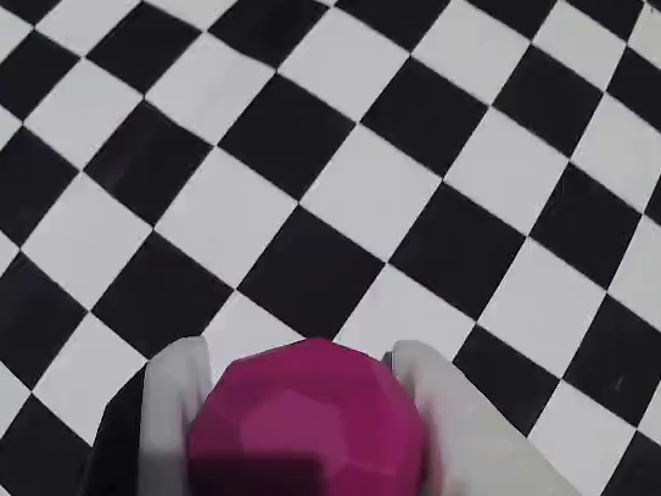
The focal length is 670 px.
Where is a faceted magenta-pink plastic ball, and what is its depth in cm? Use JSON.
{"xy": [308, 434], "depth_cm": 8.1}
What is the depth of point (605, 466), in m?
0.110
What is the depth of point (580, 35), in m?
0.140
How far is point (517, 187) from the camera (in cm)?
12.7
